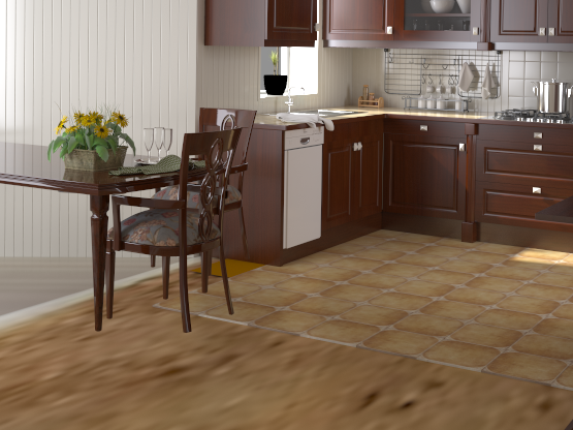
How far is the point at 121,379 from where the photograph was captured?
366 centimetres

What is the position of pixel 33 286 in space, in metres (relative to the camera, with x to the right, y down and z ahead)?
(-1.30, 0.36, 4.98)

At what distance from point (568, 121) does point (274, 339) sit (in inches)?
104

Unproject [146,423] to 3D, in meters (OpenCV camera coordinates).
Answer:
(-0.46, 0.69, 3.26)

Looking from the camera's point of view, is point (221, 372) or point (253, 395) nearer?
point (253, 395)

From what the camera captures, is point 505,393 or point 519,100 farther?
point 519,100

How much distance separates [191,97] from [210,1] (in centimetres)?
58

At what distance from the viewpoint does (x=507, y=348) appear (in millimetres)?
3933

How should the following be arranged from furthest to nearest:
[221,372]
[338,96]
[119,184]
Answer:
[338,96] → [221,372] → [119,184]

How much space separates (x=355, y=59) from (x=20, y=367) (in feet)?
12.9

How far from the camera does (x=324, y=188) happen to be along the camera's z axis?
5.66m

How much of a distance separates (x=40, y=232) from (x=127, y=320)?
1.47 m

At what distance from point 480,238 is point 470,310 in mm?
1595

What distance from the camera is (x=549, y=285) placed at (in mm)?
4920

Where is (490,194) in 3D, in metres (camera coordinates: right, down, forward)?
(1.32, -0.12, 5.88)

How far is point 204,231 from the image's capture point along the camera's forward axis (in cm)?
362

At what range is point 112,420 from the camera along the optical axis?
3.29 metres

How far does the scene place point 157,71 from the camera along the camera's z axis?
5.42 metres

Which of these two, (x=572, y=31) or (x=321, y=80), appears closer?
(x=572, y=31)

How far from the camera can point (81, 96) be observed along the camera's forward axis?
5461 millimetres

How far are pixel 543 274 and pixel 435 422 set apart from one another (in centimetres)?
218

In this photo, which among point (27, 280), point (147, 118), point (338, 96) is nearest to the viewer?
point (27, 280)

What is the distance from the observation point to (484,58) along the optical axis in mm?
6354
